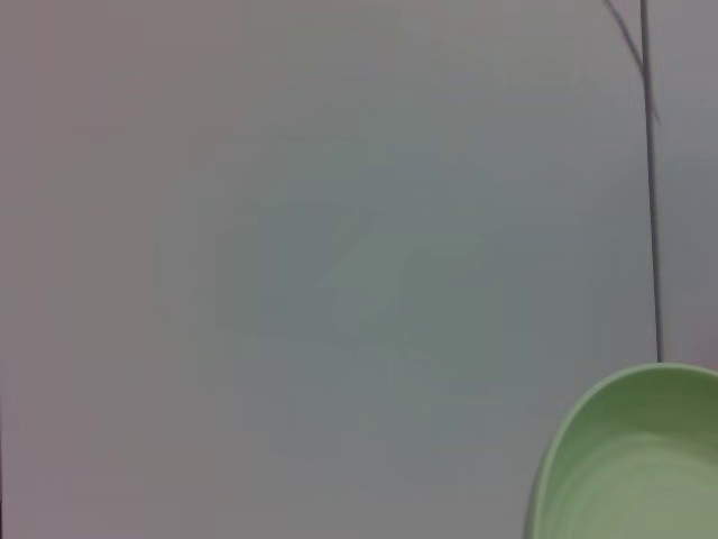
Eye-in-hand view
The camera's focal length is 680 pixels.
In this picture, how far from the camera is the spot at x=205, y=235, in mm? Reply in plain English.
The depth of the spot at x=205, y=235 is 390 mm.

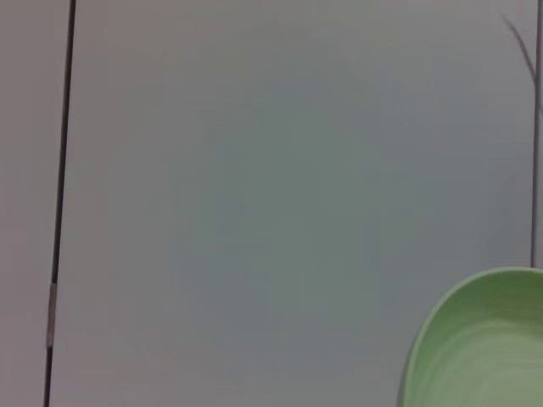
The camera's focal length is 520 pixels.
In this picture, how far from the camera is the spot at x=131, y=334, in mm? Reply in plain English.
The depth of the spot at x=131, y=334 is 392 mm.

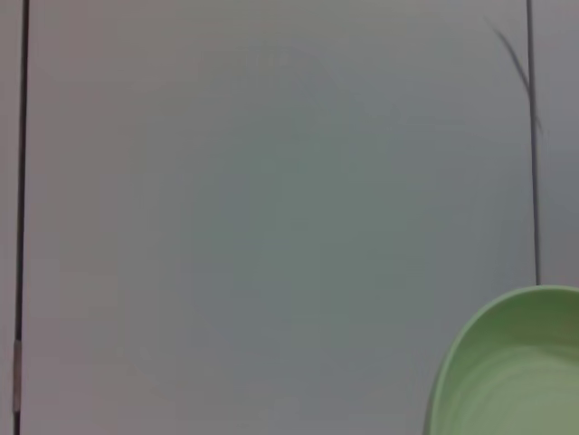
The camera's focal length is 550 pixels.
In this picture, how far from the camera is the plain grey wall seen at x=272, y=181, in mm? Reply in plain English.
The depth of the plain grey wall seen at x=272, y=181 is 431 mm.

